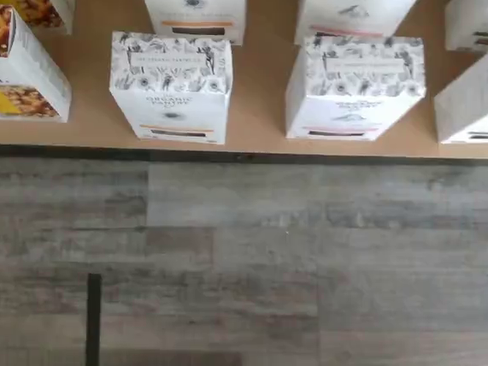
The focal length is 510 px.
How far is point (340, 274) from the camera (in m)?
0.74
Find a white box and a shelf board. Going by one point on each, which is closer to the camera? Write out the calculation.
White box: at (172, 84), depth ≈ 52.5 cm
Shelf board: at (110, 4), depth ≈ 74.3 cm
Compare the depths: 52.5 < 74.3
Answer: white box
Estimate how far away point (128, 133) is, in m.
0.70
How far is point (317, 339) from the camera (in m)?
0.72
